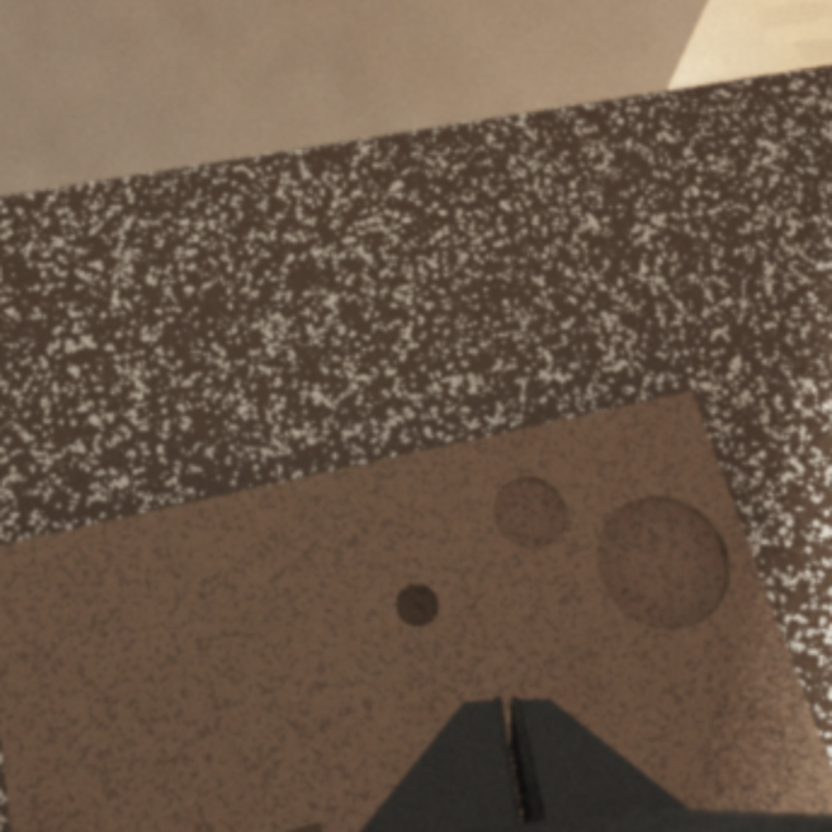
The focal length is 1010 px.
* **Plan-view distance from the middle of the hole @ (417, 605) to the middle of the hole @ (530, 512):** 0.04m
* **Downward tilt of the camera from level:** 70 deg
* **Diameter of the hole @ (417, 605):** 0.01m
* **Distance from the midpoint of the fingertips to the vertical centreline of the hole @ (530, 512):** 0.06m
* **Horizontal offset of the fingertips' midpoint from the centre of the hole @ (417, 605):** 0.03m
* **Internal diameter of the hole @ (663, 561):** 0.03m
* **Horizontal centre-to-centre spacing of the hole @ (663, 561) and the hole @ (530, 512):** 0.03m
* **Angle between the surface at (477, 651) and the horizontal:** 0 deg
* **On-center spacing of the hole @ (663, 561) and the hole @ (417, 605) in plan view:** 0.06m
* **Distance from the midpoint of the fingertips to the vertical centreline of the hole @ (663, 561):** 0.07m
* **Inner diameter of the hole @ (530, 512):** 0.02m
